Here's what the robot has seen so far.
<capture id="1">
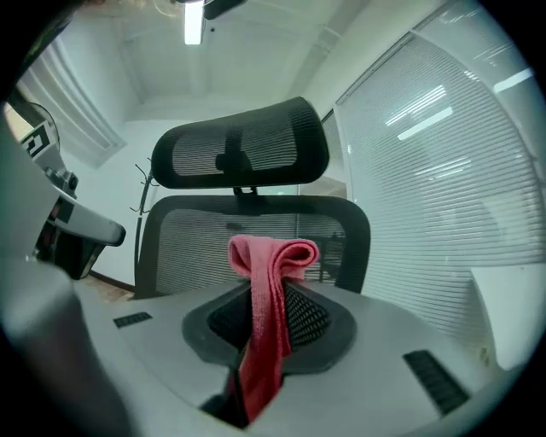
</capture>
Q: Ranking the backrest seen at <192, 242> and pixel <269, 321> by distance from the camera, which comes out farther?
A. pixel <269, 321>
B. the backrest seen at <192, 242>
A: B. the backrest seen at <192, 242>
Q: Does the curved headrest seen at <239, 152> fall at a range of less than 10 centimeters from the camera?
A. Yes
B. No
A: B. No
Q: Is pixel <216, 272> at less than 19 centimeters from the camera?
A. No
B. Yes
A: A. No
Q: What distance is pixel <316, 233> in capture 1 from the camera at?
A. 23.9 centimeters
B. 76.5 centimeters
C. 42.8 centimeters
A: A. 23.9 centimeters
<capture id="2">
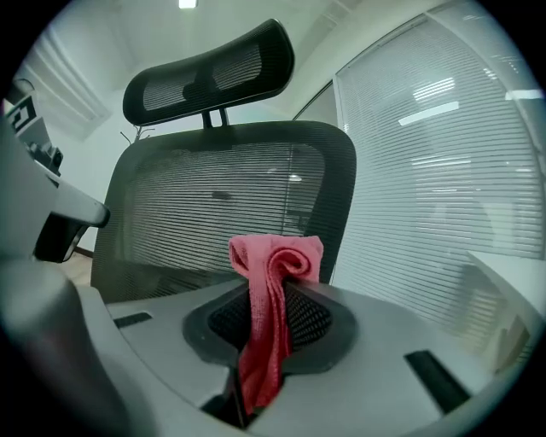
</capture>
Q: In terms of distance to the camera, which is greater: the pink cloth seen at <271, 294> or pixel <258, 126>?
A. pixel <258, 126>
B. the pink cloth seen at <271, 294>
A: A. pixel <258, 126>
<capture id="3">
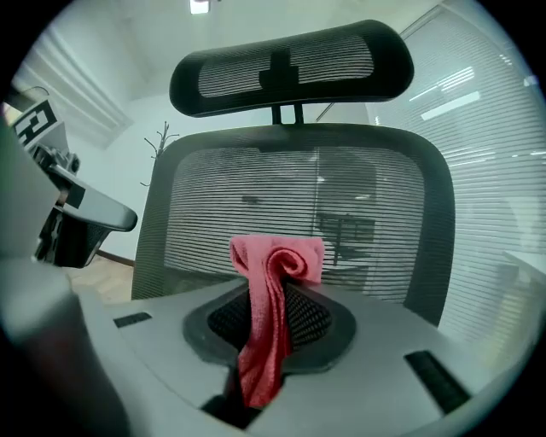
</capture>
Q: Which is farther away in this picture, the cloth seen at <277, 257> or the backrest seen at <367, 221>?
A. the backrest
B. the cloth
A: A. the backrest
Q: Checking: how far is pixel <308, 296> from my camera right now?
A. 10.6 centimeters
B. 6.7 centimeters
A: B. 6.7 centimeters
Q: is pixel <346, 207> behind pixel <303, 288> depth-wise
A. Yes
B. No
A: A. Yes
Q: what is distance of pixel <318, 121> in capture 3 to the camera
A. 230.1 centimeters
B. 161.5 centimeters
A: B. 161.5 centimeters
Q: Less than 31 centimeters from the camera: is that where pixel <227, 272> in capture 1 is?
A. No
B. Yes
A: B. Yes
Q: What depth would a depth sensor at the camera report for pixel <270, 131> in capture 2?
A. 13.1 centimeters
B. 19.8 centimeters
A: B. 19.8 centimeters
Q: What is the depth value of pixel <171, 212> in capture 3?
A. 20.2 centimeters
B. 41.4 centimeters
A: A. 20.2 centimeters
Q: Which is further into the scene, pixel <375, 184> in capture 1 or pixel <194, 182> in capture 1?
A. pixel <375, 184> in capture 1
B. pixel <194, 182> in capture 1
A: A. pixel <375, 184> in capture 1
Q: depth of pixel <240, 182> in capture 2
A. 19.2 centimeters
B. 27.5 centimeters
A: A. 19.2 centimeters
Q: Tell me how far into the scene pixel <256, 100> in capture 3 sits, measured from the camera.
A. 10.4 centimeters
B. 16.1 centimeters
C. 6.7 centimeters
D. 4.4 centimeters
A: B. 16.1 centimeters
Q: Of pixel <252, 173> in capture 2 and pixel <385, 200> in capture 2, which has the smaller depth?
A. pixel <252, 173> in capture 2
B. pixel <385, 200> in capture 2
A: A. pixel <252, 173> in capture 2
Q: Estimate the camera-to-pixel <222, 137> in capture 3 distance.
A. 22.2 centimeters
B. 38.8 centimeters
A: A. 22.2 centimeters
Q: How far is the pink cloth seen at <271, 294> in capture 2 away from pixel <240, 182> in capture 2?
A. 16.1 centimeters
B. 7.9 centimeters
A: A. 16.1 centimeters
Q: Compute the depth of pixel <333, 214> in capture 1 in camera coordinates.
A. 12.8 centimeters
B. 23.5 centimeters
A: B. 23.5 centimeters
